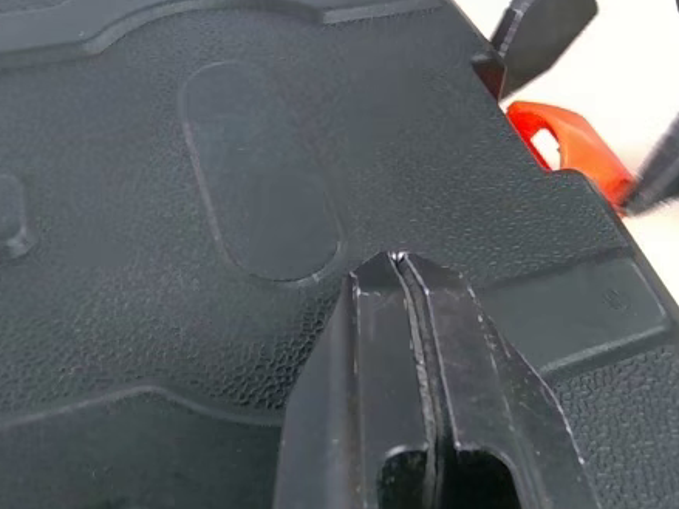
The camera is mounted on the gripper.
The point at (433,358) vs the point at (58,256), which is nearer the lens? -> point at (433,358)
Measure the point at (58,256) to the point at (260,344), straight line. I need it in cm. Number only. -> 3.5
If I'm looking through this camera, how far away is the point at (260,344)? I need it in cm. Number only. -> 9.3
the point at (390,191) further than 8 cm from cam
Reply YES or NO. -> YES
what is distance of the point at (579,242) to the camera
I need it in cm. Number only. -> 11.4
